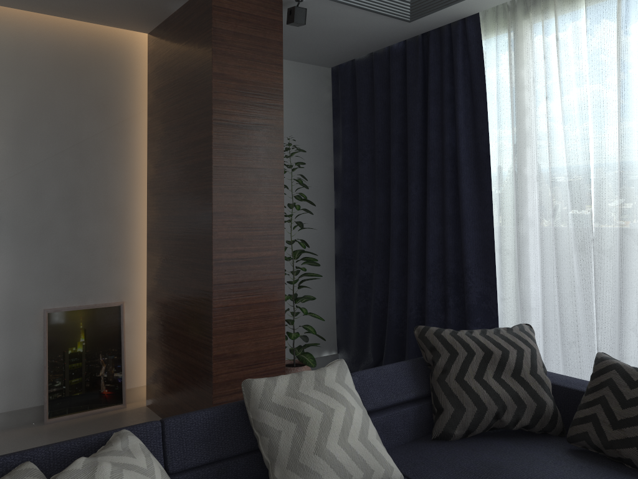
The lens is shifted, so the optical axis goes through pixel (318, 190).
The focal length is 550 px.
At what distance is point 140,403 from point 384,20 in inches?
121

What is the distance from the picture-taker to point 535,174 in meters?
3.33

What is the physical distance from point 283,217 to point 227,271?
1.51ft

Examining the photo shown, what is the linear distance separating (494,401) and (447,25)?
2.48m

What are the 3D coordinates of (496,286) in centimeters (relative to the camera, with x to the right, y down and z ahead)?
(110, 60, 343)

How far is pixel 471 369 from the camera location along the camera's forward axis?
7.87 feet

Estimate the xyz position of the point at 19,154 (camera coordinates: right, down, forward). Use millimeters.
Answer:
(-1878, -221, 3452)

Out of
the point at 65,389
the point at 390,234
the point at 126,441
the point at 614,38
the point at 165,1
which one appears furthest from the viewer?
the point at 390,234

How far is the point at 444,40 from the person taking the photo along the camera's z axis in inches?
148

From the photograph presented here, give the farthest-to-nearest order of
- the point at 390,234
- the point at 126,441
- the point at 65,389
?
the point at 390,234, the point at 65,389, the point at 126,441

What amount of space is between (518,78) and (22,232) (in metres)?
3.22

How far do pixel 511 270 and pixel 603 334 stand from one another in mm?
646

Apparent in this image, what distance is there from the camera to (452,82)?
376 centimetres

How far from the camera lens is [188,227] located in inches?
126

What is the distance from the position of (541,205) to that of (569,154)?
1.11 ft

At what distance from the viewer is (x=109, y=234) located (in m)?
3.75

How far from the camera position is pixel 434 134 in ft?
12.5

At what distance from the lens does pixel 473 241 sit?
3.55 metres

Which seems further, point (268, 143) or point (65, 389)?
point (65, 389)

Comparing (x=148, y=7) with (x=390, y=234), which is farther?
(x=390, y=234)

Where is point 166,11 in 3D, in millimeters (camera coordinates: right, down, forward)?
(-955, -1116, 3437)

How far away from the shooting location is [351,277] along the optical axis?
457 cm

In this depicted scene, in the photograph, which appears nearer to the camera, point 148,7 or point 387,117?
point 148,7
